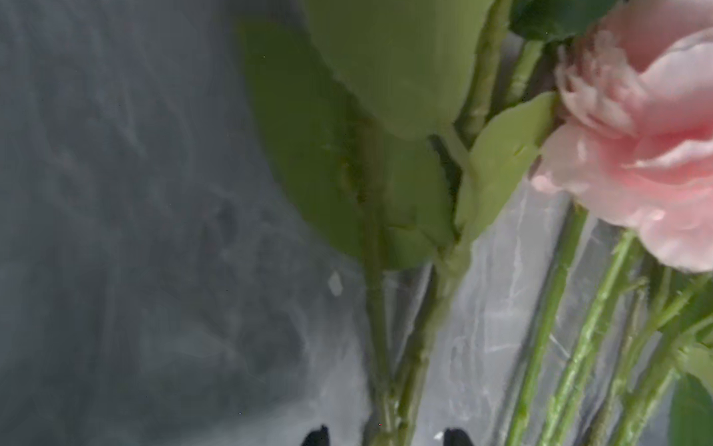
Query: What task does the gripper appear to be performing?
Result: The gripper appears to be reaching for or handling a plant stem, possibly in order to pick it up or arrange it.
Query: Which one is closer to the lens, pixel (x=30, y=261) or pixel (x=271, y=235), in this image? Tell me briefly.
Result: Of pixel (x=271, y=235) and pixel (x=30, y=261), the one nearer the lens is pixel (x=30, y=261).
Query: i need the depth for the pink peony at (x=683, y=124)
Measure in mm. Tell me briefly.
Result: From the viewpoint of this photo, the pink peony at (x=683, y=124) is 96 millimetres away.
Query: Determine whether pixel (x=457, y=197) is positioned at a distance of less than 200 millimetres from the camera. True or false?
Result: true
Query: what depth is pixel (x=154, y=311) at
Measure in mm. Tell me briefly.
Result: The distance from the camera to pixel (x=154, y=311) is 85 millimetres.
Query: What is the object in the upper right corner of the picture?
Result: It is a pink flower with layered, ruffled petals.
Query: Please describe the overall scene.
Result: Several green stems with leaves, along with a pink bloom, appear against a grey, marbled-looking surface. The dark tips of a gripper are visible at the bottom edge, on either side of the stems near the centre. The left side of the view is mostly bare grey surface.
